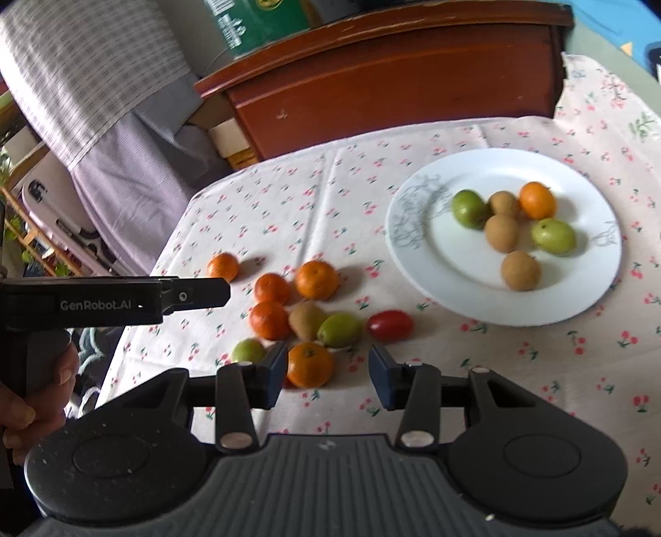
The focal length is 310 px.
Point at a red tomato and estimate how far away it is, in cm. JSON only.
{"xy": [391, 325], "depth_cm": 19.3}
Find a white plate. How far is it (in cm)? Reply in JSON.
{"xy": [578, 289], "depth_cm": 15.4}
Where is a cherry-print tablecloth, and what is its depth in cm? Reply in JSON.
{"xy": [517, 372], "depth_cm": 15.3}
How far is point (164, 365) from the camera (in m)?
0.26
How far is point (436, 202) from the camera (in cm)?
26.0
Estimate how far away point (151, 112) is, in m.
0.47
